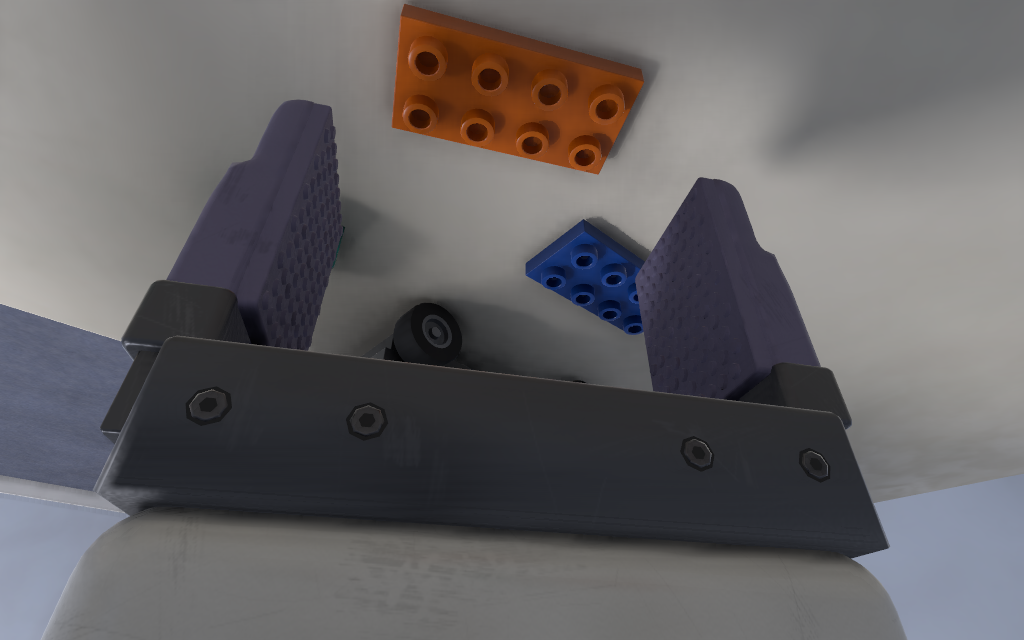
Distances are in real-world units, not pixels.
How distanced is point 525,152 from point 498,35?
0.031 m

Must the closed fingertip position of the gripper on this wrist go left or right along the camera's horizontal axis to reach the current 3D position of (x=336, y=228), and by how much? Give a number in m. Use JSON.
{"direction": "left", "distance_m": 0.042}

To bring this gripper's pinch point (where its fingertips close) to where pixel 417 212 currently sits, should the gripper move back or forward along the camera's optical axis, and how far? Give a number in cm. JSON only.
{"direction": "forward", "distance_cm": 5.5}

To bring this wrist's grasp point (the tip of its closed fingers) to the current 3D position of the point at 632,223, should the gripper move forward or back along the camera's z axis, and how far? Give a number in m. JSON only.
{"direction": "forward", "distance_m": 0.058}

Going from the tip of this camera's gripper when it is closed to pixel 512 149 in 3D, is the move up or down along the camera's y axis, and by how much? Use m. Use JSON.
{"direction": "up", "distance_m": 0.022}

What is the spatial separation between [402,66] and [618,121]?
0.198 ft

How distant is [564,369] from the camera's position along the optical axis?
0.272 meters

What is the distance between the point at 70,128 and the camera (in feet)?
0.517

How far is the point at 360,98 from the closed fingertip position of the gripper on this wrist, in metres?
0.059

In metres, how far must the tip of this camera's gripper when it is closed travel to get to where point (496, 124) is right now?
0.033

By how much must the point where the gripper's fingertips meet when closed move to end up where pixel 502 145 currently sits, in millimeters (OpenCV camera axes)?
(-2, -23, 24)

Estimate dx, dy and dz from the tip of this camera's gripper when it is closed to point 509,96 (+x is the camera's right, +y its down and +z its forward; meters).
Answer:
(0.000, -0.032, 0.012)

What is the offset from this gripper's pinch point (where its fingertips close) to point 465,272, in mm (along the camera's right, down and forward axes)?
(-18, 9, 81)

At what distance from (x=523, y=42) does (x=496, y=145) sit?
30mm

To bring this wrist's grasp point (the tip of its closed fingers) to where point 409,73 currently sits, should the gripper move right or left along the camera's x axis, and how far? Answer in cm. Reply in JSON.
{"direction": "left", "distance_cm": 2.6}

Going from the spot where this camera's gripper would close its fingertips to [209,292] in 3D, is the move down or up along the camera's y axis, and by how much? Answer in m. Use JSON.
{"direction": "down", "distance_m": 0.024}

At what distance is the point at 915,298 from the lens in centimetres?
21.9

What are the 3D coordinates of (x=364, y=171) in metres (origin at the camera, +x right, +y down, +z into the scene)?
(-0.048, -0.049, 0.169)

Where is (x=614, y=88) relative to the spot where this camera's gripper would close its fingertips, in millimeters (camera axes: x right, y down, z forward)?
(28, -32, 8)

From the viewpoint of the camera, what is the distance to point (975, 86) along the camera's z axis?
5.60 inches
